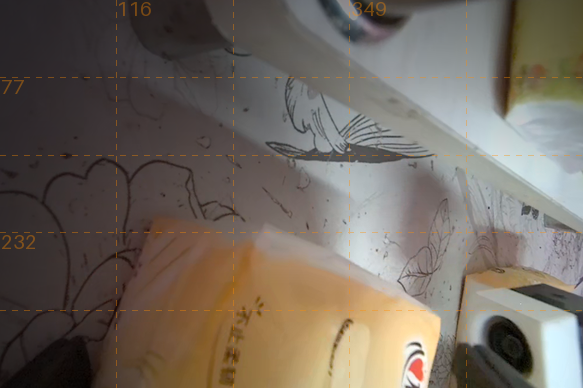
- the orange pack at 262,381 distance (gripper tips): 1.0 inches.
